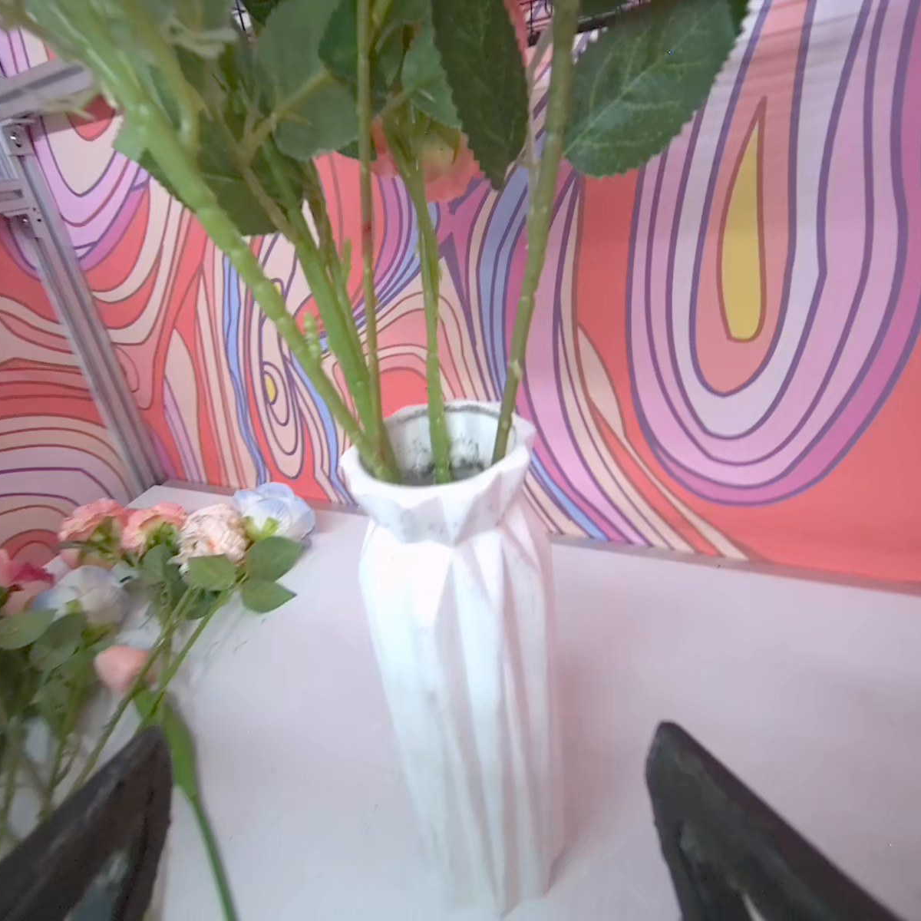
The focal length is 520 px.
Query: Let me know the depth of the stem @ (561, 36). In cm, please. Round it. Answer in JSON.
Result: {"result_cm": 11}
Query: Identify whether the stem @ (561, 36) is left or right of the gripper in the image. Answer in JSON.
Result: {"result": "right"}
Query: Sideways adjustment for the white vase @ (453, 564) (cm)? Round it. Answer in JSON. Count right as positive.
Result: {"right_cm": 2}
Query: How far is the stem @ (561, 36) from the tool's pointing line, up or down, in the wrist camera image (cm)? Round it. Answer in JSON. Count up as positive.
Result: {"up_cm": 11}
